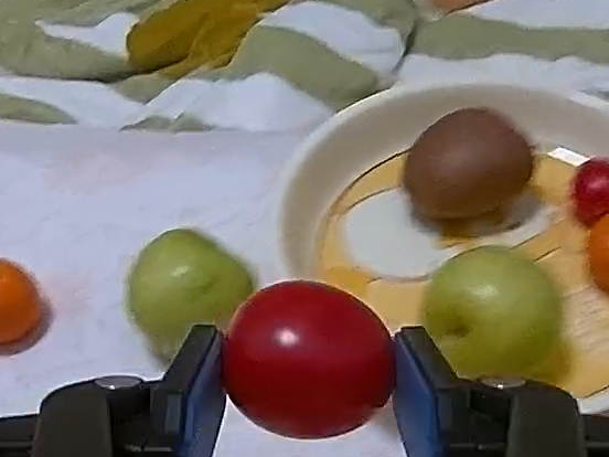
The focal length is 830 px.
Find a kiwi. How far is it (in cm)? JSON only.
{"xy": [467, 162], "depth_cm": 36.4}
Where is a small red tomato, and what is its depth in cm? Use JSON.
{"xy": [308, 358], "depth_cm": 13.0}
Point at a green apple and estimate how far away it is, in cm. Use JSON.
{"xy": [491, 309], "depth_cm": 28.5}
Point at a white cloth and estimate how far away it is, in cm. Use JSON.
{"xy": [71, 190], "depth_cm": 42.2}
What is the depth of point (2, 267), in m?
0.341
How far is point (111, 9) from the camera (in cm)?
89.4
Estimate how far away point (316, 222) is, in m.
0.378
